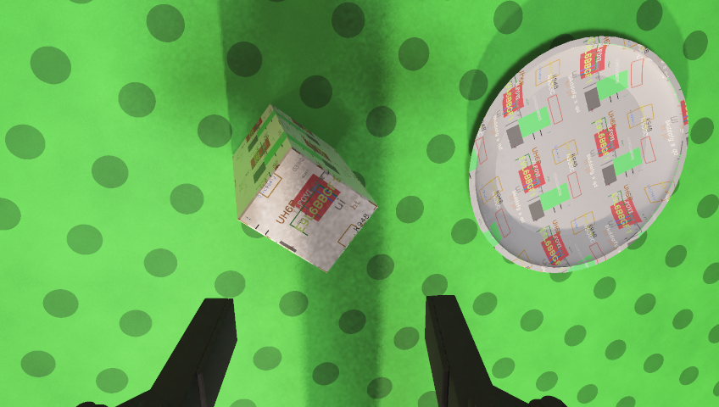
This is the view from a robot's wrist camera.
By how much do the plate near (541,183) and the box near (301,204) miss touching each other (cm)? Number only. 8.5
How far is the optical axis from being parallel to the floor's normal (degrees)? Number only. 24
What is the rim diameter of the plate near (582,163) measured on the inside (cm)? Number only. 15.4
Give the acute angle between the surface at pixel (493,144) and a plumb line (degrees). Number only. 68
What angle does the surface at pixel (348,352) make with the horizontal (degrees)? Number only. 0
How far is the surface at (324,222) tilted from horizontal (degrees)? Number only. 0
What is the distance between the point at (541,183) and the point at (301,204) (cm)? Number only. 20.8
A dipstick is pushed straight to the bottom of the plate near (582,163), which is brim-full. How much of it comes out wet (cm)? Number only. 1.1
